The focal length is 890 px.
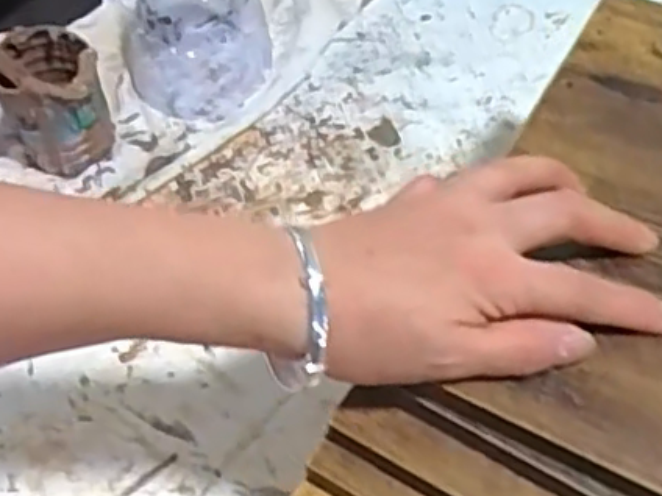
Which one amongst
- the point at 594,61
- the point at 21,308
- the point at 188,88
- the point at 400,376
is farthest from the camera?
the point at 188,88

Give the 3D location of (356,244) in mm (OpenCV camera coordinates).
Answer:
(9, -1, 316)

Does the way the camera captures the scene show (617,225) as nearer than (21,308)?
No

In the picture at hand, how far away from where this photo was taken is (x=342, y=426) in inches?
13.38

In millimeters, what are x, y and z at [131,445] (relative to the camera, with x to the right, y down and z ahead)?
(-105, 104, 465)

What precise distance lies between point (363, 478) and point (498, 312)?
8.3cm

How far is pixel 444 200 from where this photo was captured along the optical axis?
34.7 cm

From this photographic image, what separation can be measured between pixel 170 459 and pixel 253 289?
0.641 feet

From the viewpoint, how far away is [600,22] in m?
0.462

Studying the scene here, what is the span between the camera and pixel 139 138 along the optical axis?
599mm

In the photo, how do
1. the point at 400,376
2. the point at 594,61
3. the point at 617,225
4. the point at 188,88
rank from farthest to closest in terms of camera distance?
1. the point at 188,88
2. the point at 594,61
3. the point at 617,225
4. the point at 400,376

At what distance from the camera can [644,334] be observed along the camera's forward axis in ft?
1.105

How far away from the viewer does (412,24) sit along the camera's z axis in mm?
688

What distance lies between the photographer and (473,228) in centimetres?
33.0

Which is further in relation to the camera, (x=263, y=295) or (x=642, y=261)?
(x=642, y=261)

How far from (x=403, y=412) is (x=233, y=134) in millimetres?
316

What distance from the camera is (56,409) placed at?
475 mm

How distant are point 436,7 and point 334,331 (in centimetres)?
46.2

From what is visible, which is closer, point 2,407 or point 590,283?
point 590,283

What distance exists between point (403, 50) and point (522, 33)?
99mm

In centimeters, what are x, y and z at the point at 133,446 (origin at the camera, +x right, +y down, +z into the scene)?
(-10.4, 10.4, 46.4)

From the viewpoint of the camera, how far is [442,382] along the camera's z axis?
0.321m

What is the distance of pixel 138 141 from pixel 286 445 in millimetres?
245
